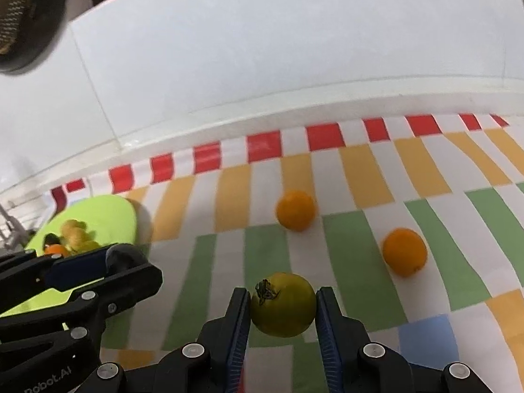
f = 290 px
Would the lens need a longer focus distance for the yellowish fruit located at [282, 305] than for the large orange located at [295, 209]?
No.

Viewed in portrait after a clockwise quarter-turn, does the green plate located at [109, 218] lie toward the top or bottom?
Top.

